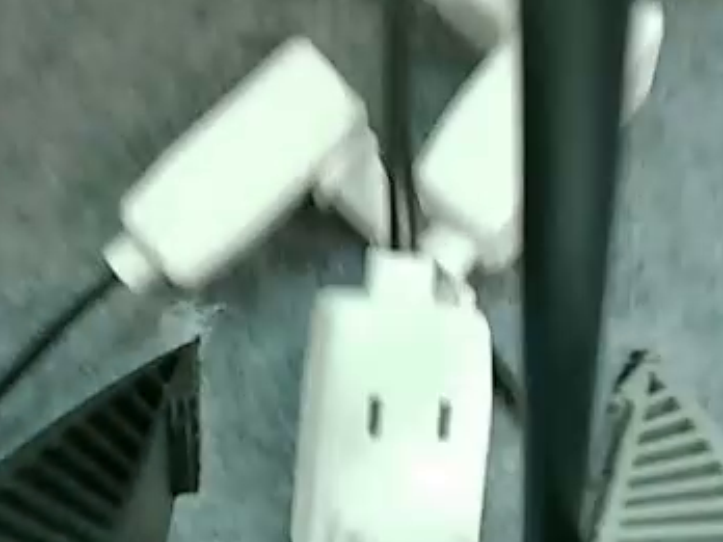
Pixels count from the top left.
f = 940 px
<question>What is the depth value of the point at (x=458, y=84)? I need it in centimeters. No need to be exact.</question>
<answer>That's 20 cm.</answer>
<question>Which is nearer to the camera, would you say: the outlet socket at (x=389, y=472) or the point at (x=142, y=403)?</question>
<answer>The point at (x=142, y=403) is closer.</answer>
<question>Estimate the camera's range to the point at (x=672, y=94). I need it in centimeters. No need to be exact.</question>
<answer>20 cm from the camera.</answer>
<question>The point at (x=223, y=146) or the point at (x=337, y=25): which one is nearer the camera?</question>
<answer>The point at (x=223, y=146) is the nearer one.</answer>
